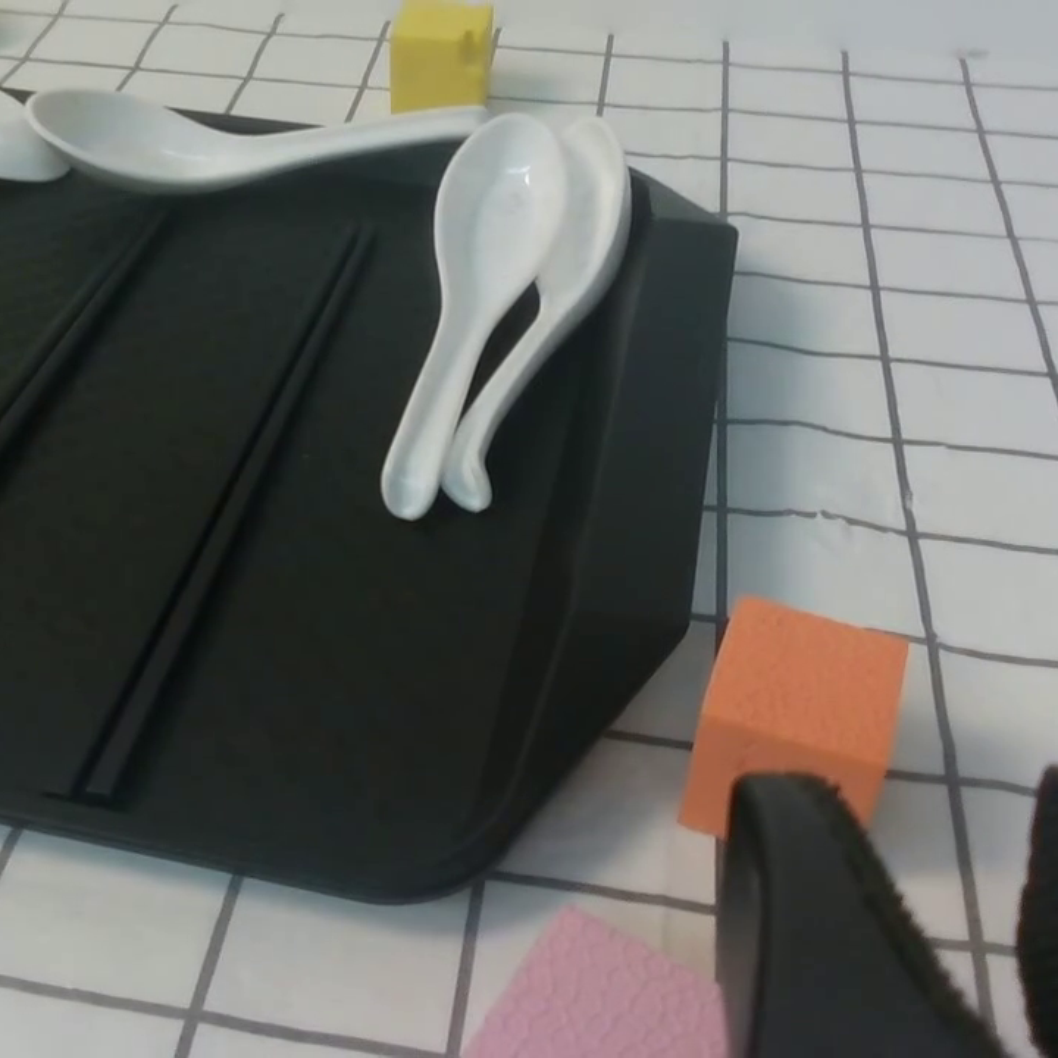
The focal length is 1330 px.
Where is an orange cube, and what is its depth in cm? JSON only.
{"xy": [801, 706], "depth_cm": 22.7}
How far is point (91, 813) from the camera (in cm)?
26.8
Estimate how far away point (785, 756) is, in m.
0.227
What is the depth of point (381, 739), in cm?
28.6
